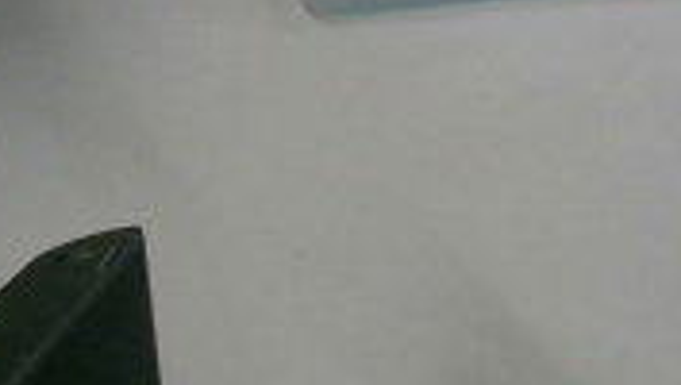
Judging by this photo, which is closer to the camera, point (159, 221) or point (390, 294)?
point (390, 294)

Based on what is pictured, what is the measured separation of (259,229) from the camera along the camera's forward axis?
8.24 inches

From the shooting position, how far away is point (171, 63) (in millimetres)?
259

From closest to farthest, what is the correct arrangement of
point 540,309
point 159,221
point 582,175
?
1. point 540,309
2. point 582,175
3. point 159,221

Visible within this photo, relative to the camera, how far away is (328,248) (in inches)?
7.89

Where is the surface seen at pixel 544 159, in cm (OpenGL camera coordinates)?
(4.9, 0.7, -20.1)

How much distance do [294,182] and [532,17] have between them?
8.1 cm

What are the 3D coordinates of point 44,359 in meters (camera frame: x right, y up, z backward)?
(-0.026, -0.015, -0.074)

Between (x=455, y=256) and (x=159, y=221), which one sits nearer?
(x=455, y=256)

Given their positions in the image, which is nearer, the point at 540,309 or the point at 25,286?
the point at 25,286

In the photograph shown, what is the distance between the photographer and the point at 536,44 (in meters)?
0.227

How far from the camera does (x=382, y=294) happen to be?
18.8 centimetres

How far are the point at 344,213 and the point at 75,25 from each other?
0.426 feet

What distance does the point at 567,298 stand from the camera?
6.90 inches

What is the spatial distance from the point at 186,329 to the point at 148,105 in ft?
0.264

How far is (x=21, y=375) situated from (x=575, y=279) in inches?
5.22

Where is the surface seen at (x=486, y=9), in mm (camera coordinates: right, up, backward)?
(41, 50, -240)

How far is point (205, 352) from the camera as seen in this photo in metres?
0.190

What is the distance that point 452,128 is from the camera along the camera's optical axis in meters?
0.215

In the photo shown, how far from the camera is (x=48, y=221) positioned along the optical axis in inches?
9.04

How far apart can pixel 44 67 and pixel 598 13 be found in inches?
6.61

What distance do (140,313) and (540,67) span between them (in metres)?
0.153

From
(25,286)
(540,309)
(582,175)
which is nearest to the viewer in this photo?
(25,286)
